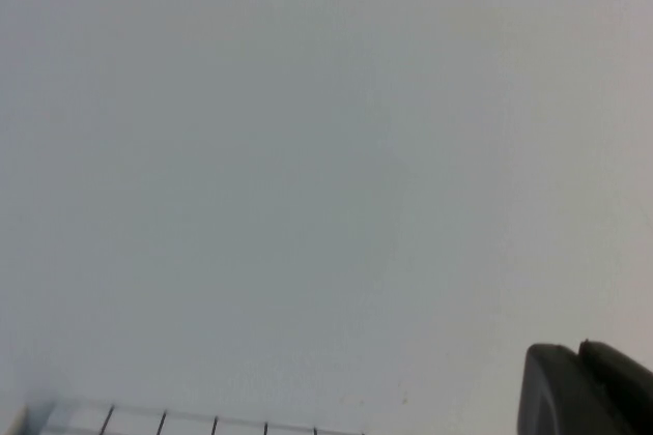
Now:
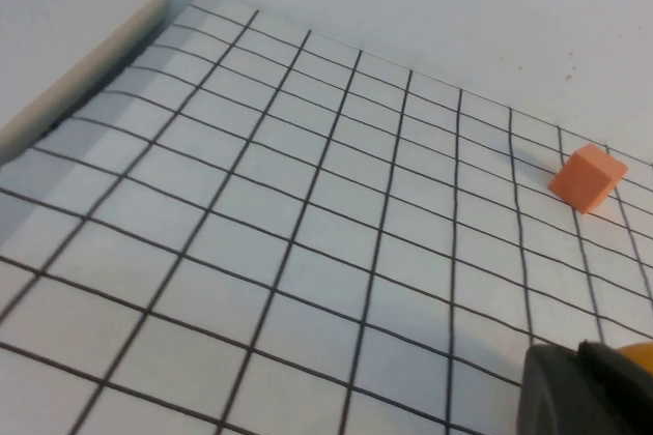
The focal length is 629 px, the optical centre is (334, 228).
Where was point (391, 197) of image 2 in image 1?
out of view
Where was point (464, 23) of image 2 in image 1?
[301, 378]
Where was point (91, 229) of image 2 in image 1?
out of view
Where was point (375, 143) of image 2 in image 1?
out of view
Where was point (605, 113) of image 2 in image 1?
[447, 421]
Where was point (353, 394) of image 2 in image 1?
out of view
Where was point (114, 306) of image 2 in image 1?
out of view
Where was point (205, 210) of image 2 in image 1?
out of view
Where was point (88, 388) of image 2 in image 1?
out of view
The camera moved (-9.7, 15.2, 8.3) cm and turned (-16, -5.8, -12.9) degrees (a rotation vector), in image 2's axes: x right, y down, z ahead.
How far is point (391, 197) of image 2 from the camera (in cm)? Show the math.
Same point in image 1: out of view, so can't triangulate
Estimated depth ≈ 42.9 cm
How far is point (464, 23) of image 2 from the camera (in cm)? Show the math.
Same point in image 1: (301, 378)
Lens distortion: small
With the camera's turn undone = (301, 378) rotated by (16, 5.8, 12.9) degrees = (352, 197)
Shift in y = 197 - 23 = 174 px
Pixels from centre = 197 - 228 = -31 px
Depth = (focal length · move down - pixels from centre · move ahead) / shift = (629 · 15.2 - (-31) · 8.3) / 174 = (9560.8 - (-257.3)) / 174 = 9818.1 / 174 = 56.4 cm
